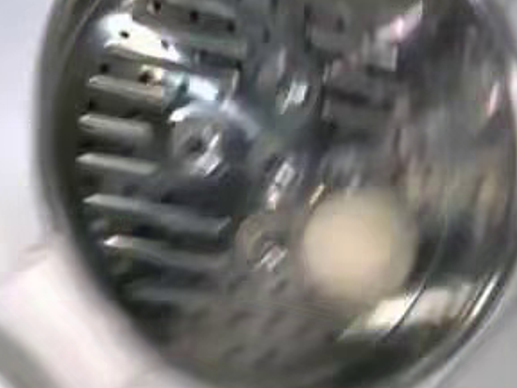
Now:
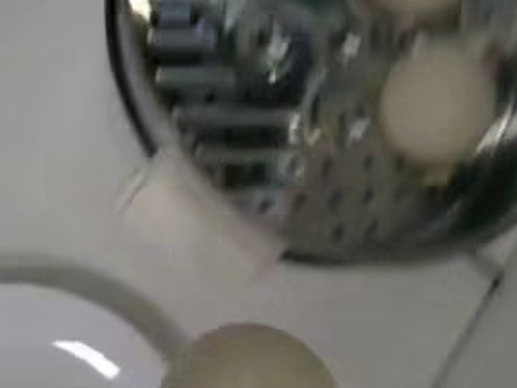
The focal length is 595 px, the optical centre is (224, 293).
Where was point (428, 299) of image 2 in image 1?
out of view
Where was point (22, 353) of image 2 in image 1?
out of view
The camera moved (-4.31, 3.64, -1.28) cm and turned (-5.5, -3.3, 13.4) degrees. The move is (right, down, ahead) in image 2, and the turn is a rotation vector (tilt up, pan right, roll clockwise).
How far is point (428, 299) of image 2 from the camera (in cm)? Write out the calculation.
Match in image 1: out of view, so can't triangulate
Estimated depth ≈ 59.5 cm
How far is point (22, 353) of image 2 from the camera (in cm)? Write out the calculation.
Match in image 1: out of view, so can't triangulate
Estimated depth ≈ 47.7 cm
